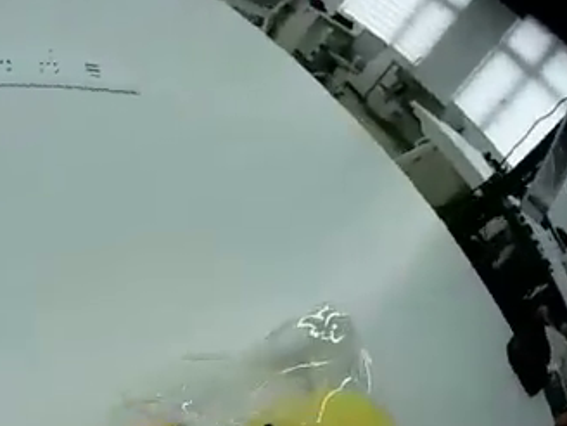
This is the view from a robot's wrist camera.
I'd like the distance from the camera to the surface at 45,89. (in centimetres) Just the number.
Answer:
22.6
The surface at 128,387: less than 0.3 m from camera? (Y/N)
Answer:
Y
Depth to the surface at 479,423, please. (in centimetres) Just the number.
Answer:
26.3
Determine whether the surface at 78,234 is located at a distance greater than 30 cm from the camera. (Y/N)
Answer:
N
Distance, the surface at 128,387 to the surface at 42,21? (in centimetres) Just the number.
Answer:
38.7
